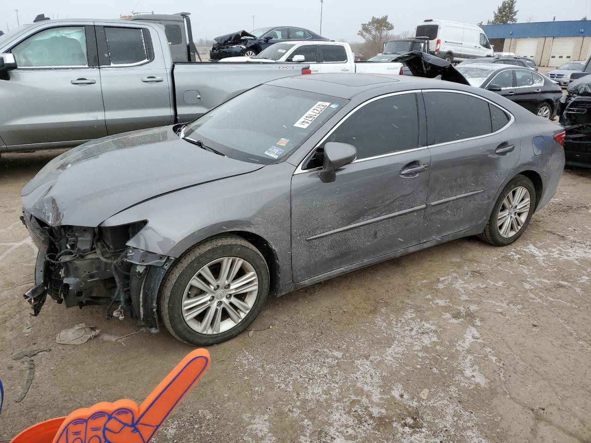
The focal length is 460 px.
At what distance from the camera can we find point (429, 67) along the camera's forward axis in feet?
18.2

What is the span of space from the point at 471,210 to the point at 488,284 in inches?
26.0

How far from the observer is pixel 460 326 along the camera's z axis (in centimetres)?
326

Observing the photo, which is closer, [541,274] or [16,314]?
[16,314]

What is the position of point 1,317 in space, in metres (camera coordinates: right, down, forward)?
(-1.99, 0.65, 3.12)

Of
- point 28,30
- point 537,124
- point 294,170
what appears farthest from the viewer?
point 28,30

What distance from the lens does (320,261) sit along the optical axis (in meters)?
3.23

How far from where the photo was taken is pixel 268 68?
23.3 ft

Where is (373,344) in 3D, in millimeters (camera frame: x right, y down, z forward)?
(511, 806, 3031)

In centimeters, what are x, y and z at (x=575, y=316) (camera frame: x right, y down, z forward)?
(208, 71, 343)

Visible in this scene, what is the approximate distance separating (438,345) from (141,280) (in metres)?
1.93

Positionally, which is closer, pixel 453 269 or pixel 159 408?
pixel 159 408

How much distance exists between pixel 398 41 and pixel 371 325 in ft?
63.5

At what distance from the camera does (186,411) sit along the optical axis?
2.42 metres

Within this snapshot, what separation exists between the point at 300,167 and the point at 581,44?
2122 inches

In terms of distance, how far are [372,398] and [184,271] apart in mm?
1275

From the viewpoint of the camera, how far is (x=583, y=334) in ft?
10.6

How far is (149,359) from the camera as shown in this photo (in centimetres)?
280

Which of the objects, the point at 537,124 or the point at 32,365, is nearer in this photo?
the point at 32,365

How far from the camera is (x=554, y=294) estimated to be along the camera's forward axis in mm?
3736

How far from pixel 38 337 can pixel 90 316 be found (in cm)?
34

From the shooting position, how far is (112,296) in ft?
8.86

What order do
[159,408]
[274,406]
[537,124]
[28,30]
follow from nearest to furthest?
[159,408] → [274,406] → [537,124] → [28,30]
